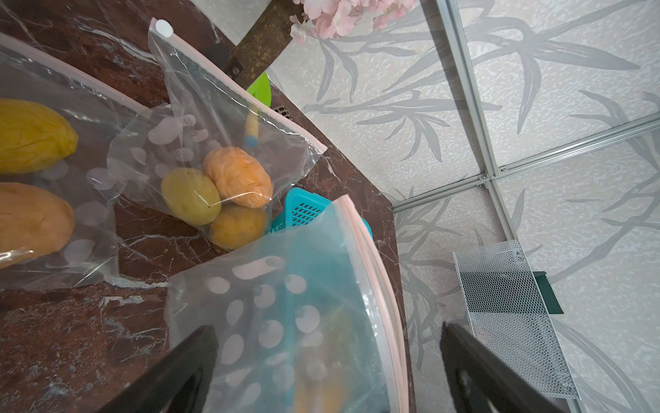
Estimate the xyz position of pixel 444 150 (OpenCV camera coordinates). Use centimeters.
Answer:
(40.0, -17.6, 79.4)

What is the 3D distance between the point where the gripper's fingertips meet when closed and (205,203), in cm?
23.1

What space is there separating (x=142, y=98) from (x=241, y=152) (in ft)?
0.546

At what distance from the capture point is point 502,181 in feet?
2.786

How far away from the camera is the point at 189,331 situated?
270 mm

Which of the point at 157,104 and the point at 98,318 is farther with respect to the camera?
the point at 157,104

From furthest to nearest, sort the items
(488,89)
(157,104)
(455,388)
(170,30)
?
(488,89) > (157,104) > (170,30) > (455,388)

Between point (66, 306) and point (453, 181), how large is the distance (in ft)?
3.457

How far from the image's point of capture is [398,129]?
727 mm

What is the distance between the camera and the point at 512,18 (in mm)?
484

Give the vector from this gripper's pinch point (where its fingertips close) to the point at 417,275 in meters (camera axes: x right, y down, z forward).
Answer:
(0.348, 0.206, 0.806)

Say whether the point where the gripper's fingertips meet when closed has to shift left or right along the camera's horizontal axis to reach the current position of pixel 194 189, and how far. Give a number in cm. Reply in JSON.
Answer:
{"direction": "left", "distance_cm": 15.3}

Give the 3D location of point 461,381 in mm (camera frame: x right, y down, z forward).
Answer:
(48, 59, 82)

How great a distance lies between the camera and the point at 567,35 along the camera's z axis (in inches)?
19.93

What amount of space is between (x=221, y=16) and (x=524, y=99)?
0.780m

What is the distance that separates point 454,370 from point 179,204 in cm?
28.7

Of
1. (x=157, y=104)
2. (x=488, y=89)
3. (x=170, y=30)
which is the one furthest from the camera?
(x=488, y=89)

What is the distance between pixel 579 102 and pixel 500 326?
0.614 m

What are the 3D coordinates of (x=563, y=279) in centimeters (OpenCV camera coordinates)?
(66.5, 19.5, 65.1)

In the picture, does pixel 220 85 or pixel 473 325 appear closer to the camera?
pixel 220 85

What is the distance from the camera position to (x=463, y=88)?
0.571 m

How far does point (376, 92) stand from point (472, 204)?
56.6 centimetres

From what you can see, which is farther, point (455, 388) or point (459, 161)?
point (459, 161)

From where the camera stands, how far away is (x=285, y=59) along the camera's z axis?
56.1cm

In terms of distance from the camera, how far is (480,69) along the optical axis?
22.39 inches

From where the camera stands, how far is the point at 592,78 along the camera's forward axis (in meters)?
0.581

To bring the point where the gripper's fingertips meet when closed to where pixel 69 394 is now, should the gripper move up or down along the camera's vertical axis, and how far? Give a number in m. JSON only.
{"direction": "down", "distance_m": 0.107}
